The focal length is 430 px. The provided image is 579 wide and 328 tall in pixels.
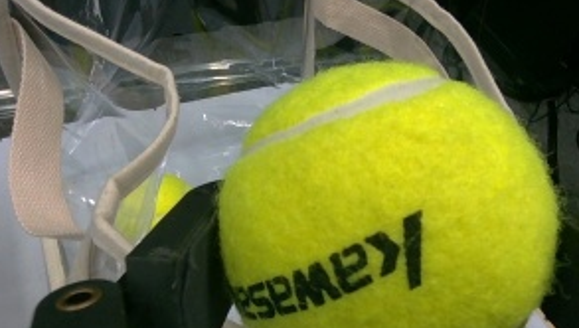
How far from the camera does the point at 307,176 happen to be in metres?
0.067

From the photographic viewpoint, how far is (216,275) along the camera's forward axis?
82mm

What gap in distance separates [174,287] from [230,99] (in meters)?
0.400

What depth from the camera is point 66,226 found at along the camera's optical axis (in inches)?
8.21

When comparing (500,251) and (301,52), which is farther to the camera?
(301,52)

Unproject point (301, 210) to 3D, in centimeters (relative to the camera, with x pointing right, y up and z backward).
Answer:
(0.2, -0.7, -6.7)

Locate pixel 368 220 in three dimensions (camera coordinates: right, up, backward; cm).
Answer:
(1.2, -0.8, -6.3)

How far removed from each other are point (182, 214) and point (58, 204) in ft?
0.566

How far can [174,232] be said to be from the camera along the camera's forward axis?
78 mm

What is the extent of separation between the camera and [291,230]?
68 mm

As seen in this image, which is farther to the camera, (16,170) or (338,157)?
(16,170)

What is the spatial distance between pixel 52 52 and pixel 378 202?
0.239 metres

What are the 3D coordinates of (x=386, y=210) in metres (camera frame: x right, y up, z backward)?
(0.014, -0.007, -0.062)

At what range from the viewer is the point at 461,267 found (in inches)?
2.39

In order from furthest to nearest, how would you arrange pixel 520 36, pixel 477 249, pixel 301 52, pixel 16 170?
pixel 520 36 > pixel 301 52 > pixel 16 170 > pixel 477 249

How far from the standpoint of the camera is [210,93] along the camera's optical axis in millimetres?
458

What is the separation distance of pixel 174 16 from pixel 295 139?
0.967 feet

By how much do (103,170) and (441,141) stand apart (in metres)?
0.370

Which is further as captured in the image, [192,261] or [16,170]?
[16,170]

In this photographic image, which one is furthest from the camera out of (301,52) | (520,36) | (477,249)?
(520,36)

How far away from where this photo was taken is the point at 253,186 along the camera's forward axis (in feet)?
0.243

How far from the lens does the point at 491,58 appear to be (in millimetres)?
1558

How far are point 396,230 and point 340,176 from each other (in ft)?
0.038
